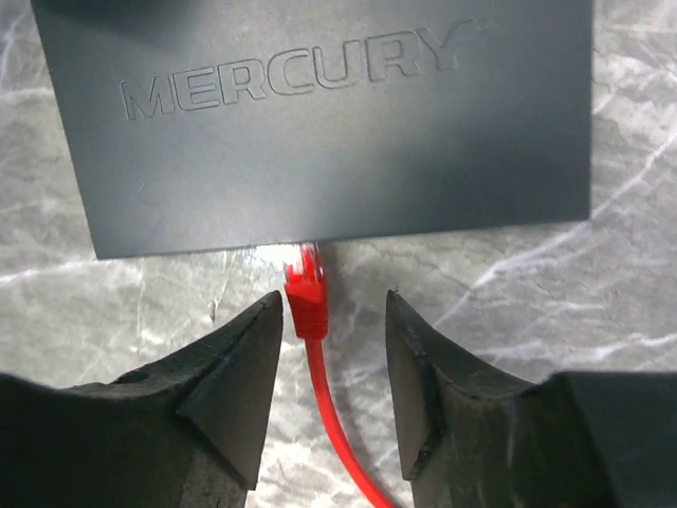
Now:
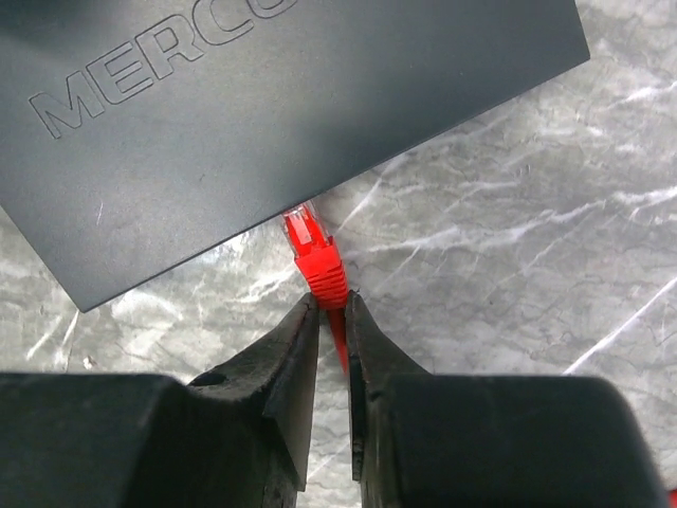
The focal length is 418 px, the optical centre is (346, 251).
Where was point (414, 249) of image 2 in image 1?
[496, 356]
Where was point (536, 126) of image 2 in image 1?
[628, 255]
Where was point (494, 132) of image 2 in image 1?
[583, 258]
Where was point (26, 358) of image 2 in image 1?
hidden
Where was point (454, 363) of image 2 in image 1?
hidden
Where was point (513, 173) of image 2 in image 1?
[601, 296]
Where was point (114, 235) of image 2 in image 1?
moved
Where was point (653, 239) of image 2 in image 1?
out of view
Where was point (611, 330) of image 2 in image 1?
out of view
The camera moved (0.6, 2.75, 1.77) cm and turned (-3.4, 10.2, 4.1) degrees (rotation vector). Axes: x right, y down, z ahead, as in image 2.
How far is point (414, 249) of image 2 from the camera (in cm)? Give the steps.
In image 1: (496, 356)
Lens distortion: small
With the camera's turn undone = (496, 356) rotated by (3.4, -10.2, -4.1) degrees = (421, 318)
Shift in y = 318 - 249 = 69 px
Pixels from centre = 318 - 251 = 67 px
Depth = (focal length × move down - pixels from centre × move ahead) / shift = (418 × 2.75 - 67 × 1.77) / 69 = (1149.5 - 118.59) / 69 = 1030.91 / 69 = 14.9 cm
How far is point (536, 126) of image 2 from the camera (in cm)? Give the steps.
In image 1: (628, 255)
Lens distortion: small
With the camera's turn undone = (628, 255) rotated by (3.4, -10.2, -4.1) degrees = (530, 215)
Shift in y = 215 - 126 = 89 px
Pixels from centre = 215 - 251 = -36 px
Depth = (focal length × move down - pixels from centre × move ahead) / shift = (418 × 2.75 - (-36) × 1.77) / 89 = (1149.5 - (-63.72)) / 89 = 1213.22 / 89 = 13.6 cm
